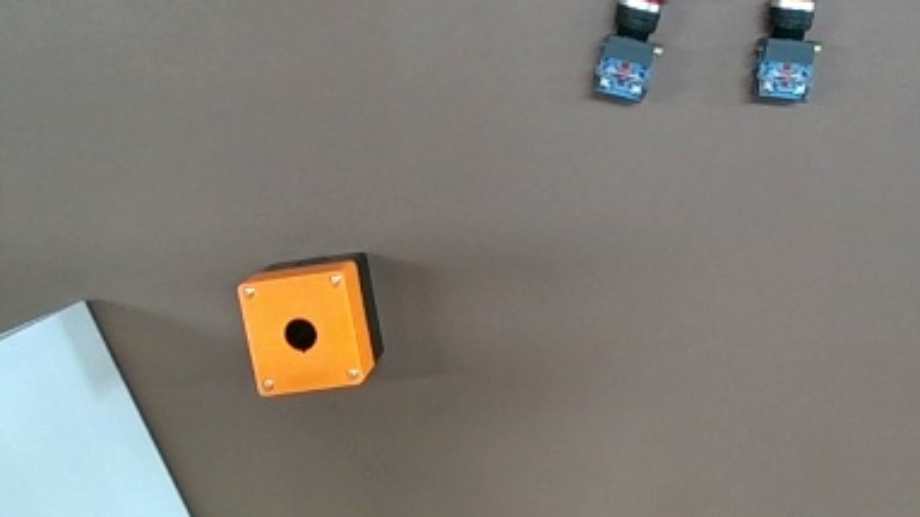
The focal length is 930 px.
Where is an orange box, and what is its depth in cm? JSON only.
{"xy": [308, 311], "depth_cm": 60.5}
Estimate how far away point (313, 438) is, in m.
0.68
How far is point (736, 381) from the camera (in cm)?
66.9
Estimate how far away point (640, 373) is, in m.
0.67
